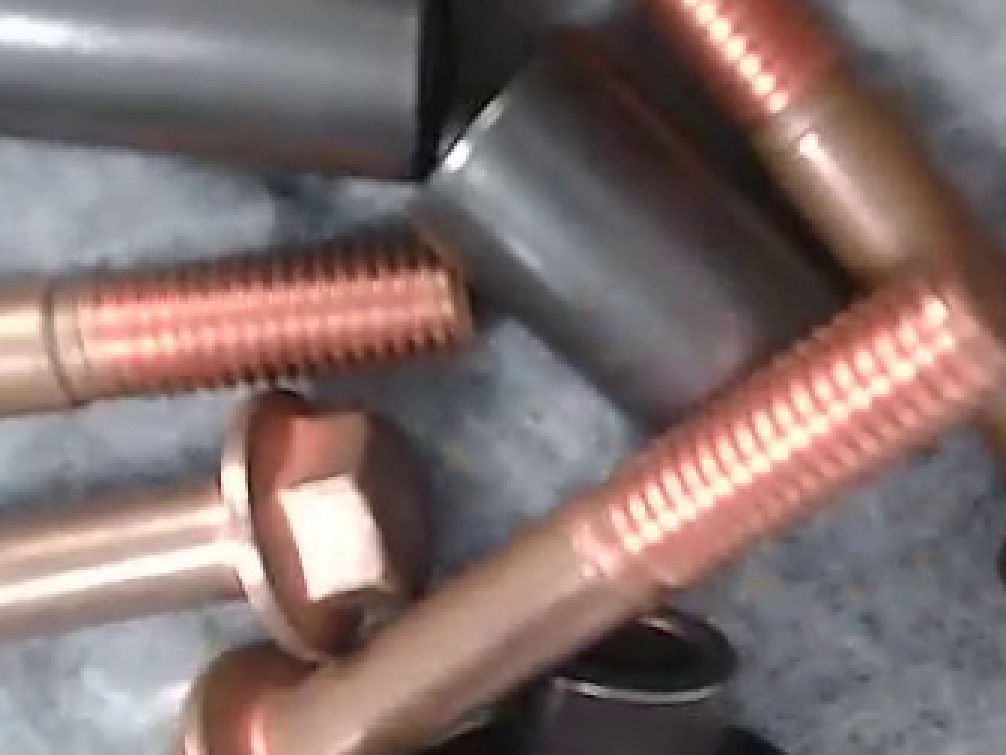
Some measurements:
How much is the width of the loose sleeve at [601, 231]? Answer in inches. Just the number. 0.7
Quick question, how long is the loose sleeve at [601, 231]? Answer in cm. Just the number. 2.6
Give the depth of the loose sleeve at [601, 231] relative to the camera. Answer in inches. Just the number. 3.8
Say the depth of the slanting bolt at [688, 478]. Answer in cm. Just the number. 9.7
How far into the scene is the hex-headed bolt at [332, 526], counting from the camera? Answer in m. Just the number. 0.108
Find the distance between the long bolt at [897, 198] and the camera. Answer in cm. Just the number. 10.2
